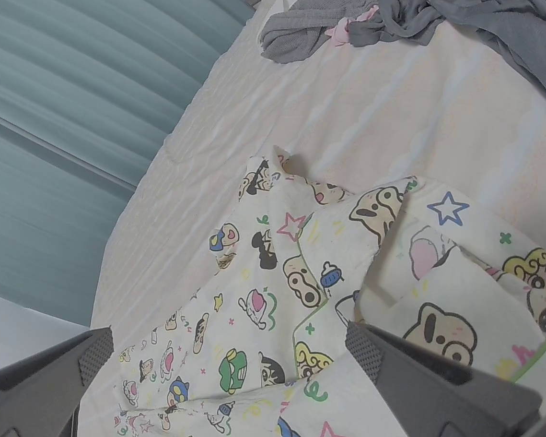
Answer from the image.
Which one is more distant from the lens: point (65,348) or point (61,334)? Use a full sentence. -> Out of point (65,348) and point (61,334), the one further from the camera is point (61,334).
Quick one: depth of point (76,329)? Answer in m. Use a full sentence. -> Point (76,329) appears at a camera distance of 1.763m.
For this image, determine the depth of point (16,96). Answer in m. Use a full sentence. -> The distance from the camera to point (16,96) is 0.801m.
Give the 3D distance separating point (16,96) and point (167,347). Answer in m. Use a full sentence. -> A string stretched from point (16,96) to point (167,347) would measure 1.575m.
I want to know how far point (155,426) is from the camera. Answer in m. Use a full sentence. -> The camera depth at point (155,426) is 0.268m.
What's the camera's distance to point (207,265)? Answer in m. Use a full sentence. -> The image puts point (207,265) at a depth of 0.358m.
